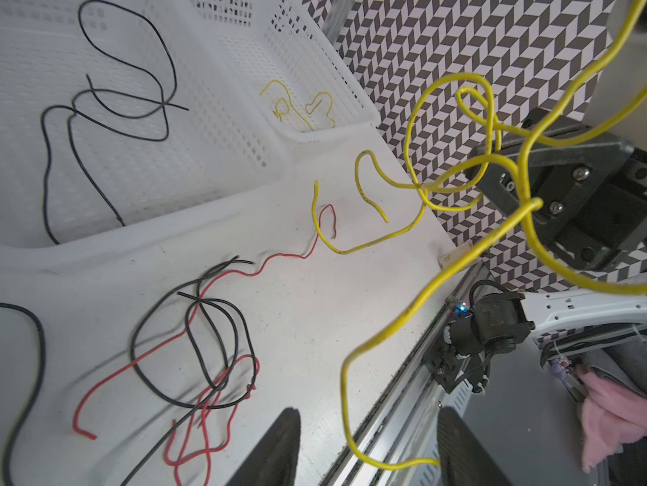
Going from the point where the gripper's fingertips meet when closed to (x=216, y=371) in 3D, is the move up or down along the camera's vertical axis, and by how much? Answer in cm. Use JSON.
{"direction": "down", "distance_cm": 7.7}

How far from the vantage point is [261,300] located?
0.38 m

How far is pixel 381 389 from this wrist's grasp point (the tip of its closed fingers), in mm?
343

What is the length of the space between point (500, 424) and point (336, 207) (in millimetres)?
491

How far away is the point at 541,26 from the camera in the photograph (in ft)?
1.64

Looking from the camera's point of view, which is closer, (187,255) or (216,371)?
(216,371)

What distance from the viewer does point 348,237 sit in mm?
517

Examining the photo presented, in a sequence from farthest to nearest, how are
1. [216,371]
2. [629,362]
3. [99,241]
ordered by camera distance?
[629,362] → [216,371] → [99,241]

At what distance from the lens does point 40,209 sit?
1.042 ft

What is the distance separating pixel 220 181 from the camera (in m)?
0.42

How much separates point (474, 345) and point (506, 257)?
0.32 metres

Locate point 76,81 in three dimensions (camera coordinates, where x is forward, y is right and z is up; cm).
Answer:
(40.7, -30.5, 18.7)

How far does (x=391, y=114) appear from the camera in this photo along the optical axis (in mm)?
751

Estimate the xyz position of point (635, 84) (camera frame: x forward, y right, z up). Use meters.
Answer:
(0.134, 0.174, 0.084)

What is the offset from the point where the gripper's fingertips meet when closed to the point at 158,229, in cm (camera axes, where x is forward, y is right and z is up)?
(16.9, -15.2, 6.6)

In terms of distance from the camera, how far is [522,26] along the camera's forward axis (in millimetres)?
519

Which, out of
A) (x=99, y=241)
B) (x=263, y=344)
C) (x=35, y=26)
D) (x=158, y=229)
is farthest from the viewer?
(x=35, y=26)

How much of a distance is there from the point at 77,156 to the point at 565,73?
2.574 feet

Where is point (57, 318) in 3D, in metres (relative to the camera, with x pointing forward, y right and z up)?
(0.280, -0.238, -0.066)

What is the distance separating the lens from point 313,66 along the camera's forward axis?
59.2 cm

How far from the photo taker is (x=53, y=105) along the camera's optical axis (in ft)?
1.23

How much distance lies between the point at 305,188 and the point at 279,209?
8.3 centimetres

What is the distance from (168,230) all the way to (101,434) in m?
0.17

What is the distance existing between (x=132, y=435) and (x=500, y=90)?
31.25 inches

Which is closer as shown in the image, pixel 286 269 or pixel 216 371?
pixel 216 371

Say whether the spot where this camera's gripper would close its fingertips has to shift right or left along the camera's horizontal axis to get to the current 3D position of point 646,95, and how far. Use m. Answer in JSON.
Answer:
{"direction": "right", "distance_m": 0.157}
